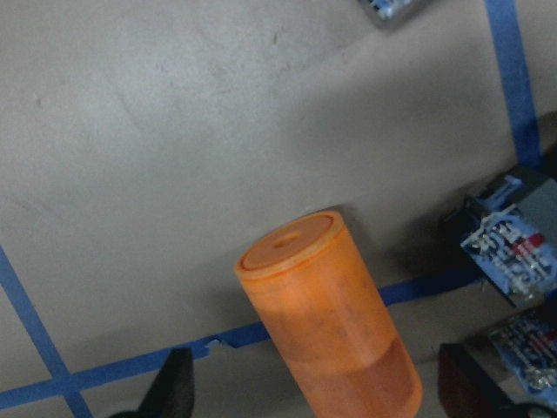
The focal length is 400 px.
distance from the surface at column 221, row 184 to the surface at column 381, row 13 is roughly 9 cm
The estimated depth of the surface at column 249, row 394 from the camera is 20 cm.
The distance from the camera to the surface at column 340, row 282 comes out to 14 cm.
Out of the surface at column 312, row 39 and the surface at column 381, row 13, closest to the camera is the surface at column 381, row 13.
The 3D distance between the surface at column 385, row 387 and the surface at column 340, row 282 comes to 4 cm.
